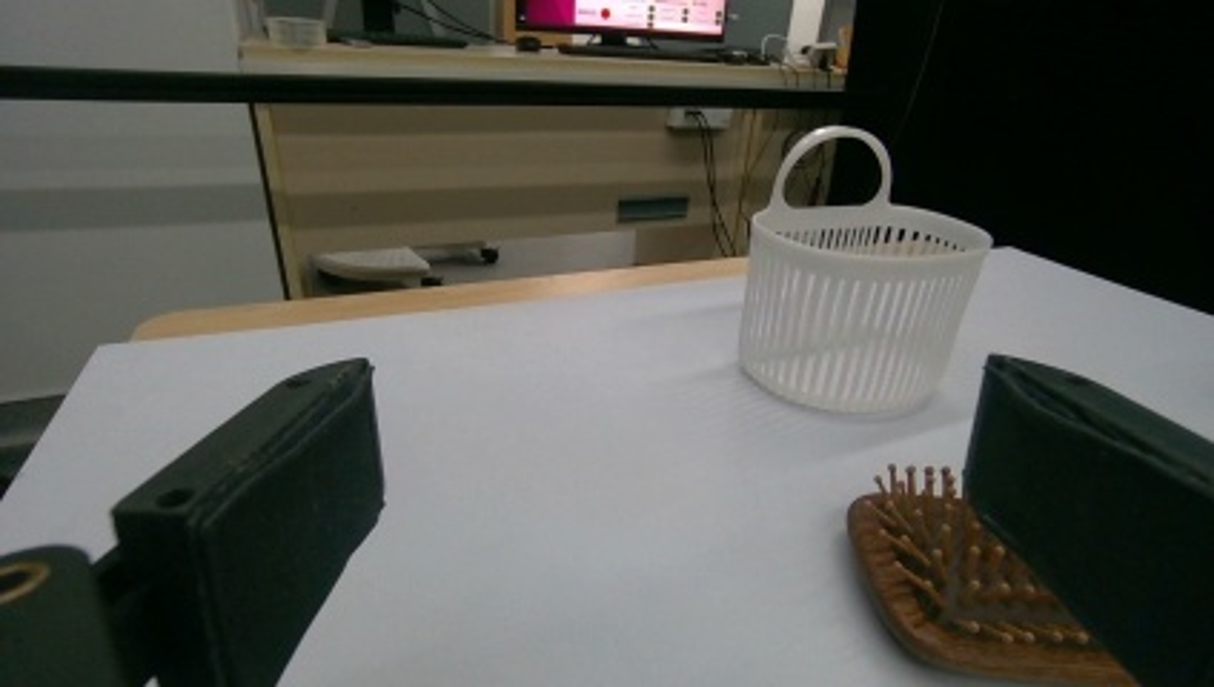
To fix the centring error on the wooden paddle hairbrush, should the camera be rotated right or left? right
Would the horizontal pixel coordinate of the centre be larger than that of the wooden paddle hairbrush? no
